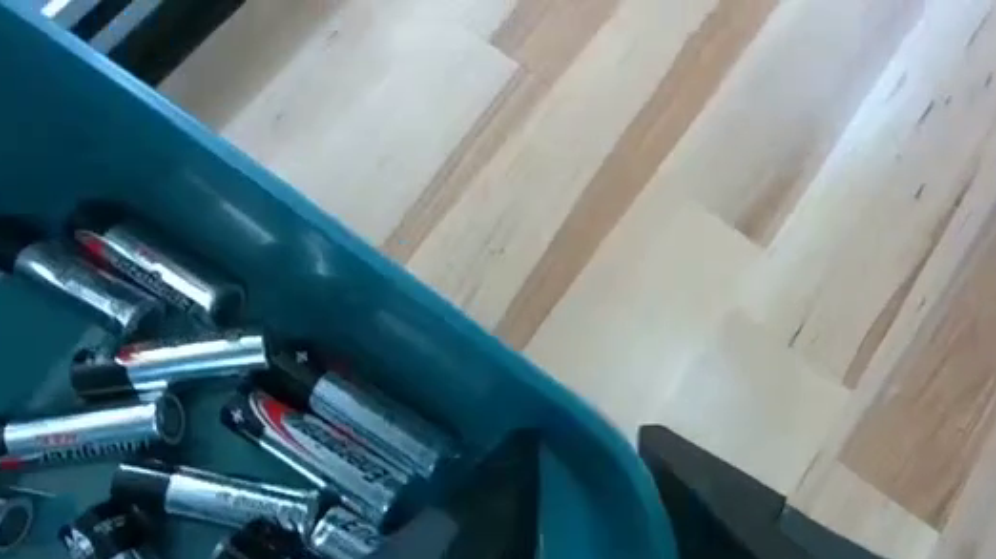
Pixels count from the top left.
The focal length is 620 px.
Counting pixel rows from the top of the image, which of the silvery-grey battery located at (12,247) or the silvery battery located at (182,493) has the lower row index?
the silvery-grey battery
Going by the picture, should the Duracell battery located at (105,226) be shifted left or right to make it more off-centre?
left
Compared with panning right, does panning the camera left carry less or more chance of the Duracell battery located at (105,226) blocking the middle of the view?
more
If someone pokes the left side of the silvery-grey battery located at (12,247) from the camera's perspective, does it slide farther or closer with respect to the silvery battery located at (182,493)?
closer
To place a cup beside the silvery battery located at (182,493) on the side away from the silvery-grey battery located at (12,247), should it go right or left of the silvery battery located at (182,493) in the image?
right
